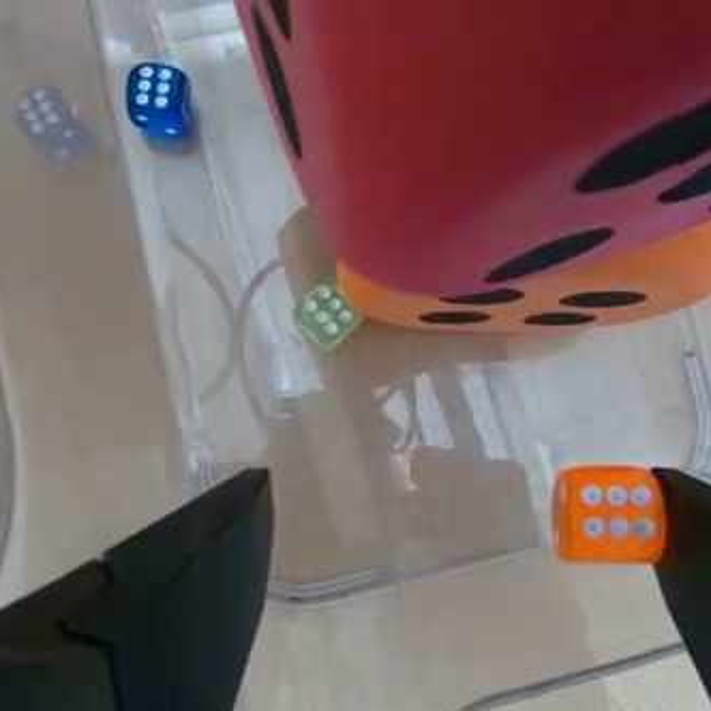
Right now, the tiny orange die at (x=607, y=495) is 0.8 inches from the gripper tips.
